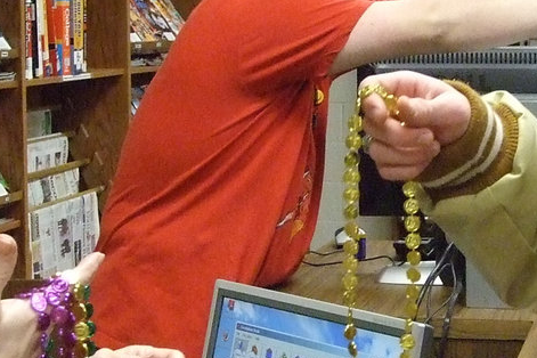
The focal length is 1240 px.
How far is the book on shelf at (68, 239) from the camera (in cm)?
448.4
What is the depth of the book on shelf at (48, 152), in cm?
457.4
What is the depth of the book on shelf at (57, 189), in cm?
452.3
